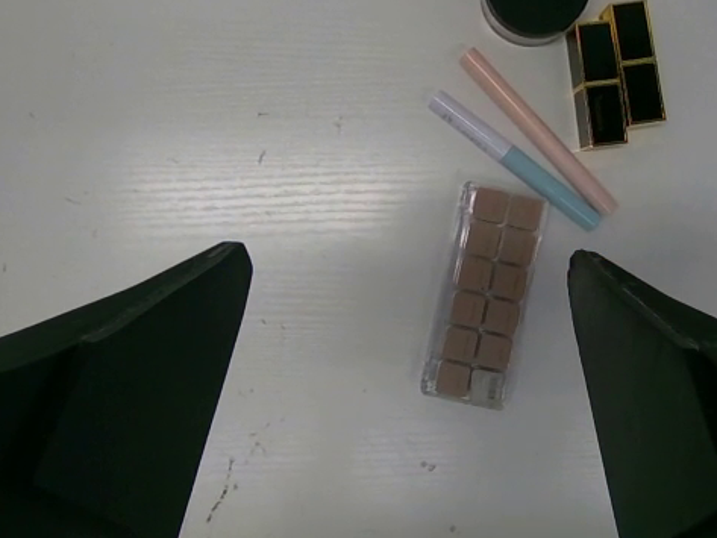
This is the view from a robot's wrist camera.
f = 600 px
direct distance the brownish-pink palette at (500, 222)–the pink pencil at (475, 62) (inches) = 4
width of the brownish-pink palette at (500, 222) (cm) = 5
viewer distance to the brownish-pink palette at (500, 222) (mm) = 352
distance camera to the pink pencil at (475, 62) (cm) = 36
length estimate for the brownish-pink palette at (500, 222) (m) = 0.13
